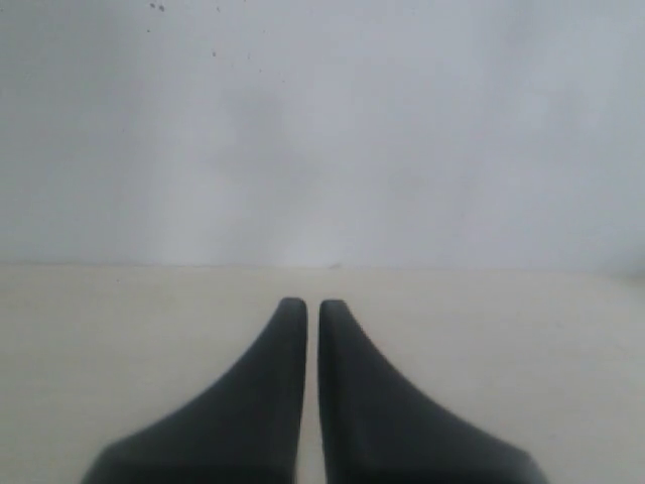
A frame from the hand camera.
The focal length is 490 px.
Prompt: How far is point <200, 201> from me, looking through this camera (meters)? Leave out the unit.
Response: 0.631

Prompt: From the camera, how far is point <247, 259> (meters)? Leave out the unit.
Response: 0.689

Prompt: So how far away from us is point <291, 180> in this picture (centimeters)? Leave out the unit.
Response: 65.8

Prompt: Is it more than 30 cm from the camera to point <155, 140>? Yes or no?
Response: yes

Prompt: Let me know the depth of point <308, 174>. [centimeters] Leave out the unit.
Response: 66.3

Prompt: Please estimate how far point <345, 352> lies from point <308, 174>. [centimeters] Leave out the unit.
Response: 58.1

